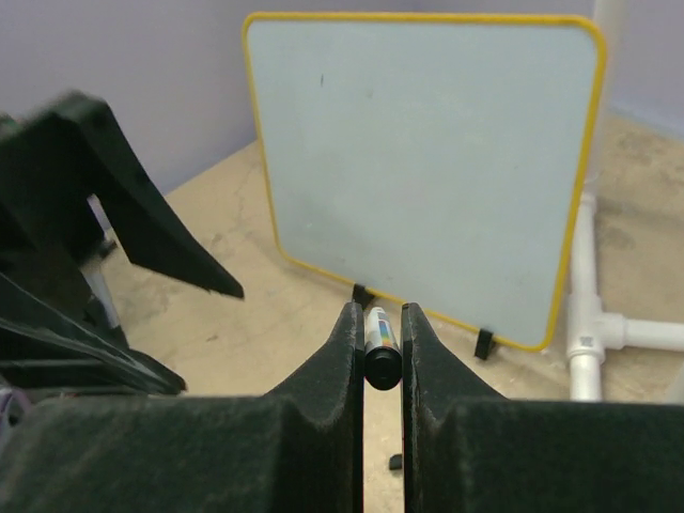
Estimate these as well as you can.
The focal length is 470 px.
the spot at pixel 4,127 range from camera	21.0 centimeters
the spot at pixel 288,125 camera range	49.1 centimeters
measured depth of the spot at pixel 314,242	54.9 centimeters
